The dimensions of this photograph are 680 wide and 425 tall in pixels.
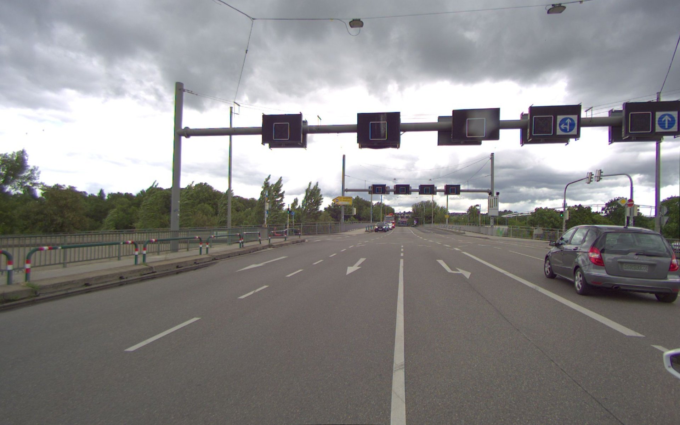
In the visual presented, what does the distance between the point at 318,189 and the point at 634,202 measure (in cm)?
3019

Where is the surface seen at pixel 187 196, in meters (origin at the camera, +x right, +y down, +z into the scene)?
(-20.32, -2.32, 45.56)

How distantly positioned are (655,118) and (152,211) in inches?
1941

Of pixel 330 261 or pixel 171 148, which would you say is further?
pixel 171 148

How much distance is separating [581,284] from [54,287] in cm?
1136

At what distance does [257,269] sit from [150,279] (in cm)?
304

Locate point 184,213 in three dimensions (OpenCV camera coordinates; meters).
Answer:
(-20.60, -0.18, 45.37)

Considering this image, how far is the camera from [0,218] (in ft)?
168

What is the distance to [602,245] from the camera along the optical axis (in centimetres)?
723

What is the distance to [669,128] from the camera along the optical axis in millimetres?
12842

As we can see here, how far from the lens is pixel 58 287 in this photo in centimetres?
758

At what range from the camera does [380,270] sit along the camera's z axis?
35.9ft

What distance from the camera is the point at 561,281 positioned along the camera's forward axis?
949cm

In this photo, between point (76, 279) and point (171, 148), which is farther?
point (171, 148)

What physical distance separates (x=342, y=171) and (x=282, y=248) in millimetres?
29993

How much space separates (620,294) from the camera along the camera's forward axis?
7.89 metres

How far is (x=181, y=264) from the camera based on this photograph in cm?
1180

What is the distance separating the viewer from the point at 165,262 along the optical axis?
1108cm

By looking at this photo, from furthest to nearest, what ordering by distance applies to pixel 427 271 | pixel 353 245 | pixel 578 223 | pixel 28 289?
pixel 578 223
pixel 353 245
pixel 427 271
pixel 28 289

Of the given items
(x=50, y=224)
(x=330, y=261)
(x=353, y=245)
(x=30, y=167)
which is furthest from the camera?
(x=30, y=167)

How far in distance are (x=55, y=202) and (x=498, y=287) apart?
2304 inches

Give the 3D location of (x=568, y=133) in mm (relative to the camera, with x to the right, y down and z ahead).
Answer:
(8743, -3034, 13459)

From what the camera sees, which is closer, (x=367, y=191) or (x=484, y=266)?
(x=484, y=266)
